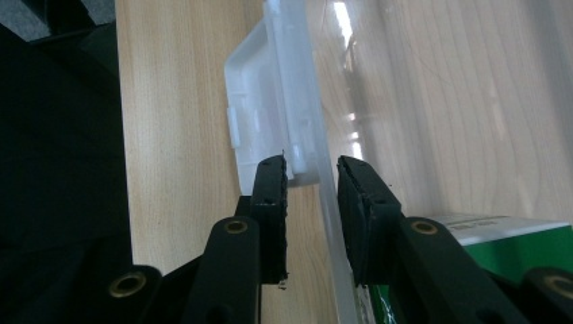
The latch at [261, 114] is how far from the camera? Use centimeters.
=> The depth is 12.6 cm.
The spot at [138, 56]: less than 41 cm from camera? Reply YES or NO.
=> YES
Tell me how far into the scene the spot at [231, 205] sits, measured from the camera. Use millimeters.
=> Its depth is about 187 mm.
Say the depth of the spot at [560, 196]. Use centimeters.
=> Roughly 18.2 cm.
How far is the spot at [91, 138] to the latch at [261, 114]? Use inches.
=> approx 6.1 in
